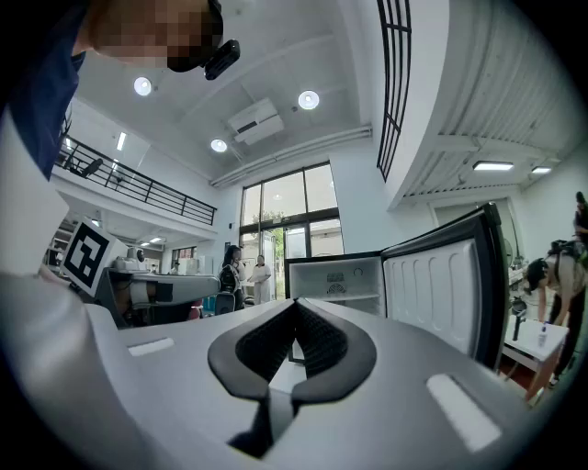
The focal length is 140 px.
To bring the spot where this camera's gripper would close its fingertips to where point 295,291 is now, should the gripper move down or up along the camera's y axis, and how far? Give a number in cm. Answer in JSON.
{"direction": "down", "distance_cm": 21.8}

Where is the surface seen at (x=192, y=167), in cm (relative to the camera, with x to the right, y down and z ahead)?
(-363.9, -224.9, 396.6)

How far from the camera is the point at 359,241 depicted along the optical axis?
3.128m

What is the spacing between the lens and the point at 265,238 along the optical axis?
454.8cm

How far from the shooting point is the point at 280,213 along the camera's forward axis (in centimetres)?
449.8

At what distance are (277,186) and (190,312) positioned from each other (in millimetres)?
4993

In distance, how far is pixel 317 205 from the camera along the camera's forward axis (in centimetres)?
407.2

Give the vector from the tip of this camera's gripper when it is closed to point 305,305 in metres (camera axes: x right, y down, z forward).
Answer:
(0.014, 0.001, -0.013)

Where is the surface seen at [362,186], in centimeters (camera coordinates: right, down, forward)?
(174.8, -116.7, 334.1)

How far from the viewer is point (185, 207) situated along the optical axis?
394.4cm

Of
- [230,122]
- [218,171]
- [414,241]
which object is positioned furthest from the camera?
[218,171]

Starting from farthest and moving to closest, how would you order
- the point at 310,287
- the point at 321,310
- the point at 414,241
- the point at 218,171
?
the point at 218,171
the point at 310,287
the point at 414,241
the point at 321,310

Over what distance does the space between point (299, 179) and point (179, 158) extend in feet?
13.658

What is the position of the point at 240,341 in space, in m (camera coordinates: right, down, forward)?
(-0.026, 0.051, 0.052)

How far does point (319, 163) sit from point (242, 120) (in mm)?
2749

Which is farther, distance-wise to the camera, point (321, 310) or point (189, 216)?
point (189, 216)

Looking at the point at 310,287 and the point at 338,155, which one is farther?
the point at 338,155

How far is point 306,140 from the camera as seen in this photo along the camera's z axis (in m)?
3.856

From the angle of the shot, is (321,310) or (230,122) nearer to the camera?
(321,310)

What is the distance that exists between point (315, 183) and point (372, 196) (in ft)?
5.974

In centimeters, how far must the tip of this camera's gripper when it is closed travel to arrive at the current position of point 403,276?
38.1

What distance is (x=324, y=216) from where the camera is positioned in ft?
12.743

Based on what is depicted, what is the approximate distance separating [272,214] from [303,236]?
135.6cm

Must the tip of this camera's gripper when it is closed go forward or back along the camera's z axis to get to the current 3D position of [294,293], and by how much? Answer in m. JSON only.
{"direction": "forward", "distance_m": 0.469}

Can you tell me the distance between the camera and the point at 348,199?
3.444 m

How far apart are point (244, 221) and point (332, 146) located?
3962mm

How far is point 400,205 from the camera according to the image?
9.400ft
